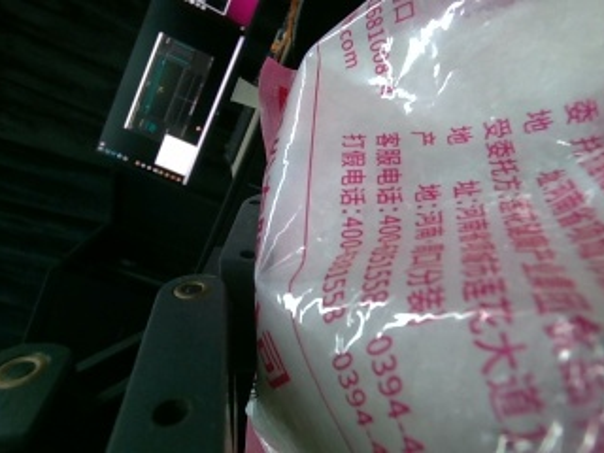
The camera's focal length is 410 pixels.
Q: If I'm looking through this camera, how far away is the bag near 504,234?
A: 7.2 cm
Q: If I'm looking through this camera, how far away is the lit screen near 168,104?
A: 141.9 cm
Q: If I'm looking through this camera, how far away is the surface at 106,208?
A: 186.3 cm
Q: If I'm looking through this camera, how far away is the surface at 104,93?
A: 173.4 cm
Q: If I'm looking through this camera, how far away is the surface at 440,404?
A: 5.8 cm
Q: If I'm looking through this camera, how far away is the surface at 584,201?
A: 7.1 cm
Q: Given the surface at 435,31 and the surface at 89,302, return the one closer to the camera.
A: the surface at 435,31
